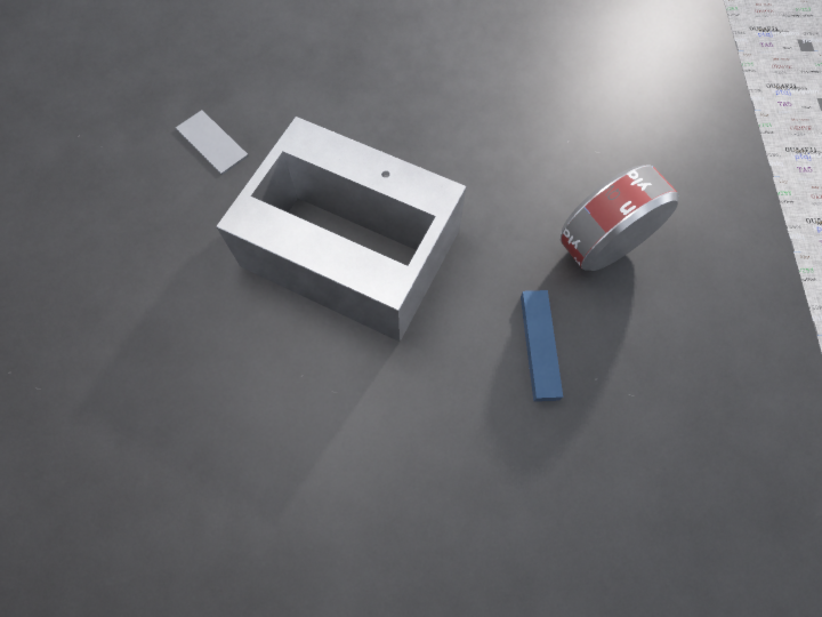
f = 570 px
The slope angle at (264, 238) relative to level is 0°.
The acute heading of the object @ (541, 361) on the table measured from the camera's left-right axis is 88°.
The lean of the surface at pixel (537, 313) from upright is 90°.
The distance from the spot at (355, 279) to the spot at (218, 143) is 0.219 m.
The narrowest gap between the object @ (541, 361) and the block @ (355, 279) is 0.068 m.
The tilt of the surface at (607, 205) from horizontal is 32°.
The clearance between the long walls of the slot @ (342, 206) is 0.045 m.
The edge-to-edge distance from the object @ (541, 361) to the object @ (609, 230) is 0.030 m.
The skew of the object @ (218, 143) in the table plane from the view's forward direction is 44°.
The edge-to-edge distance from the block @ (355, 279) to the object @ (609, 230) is 0.077 m.
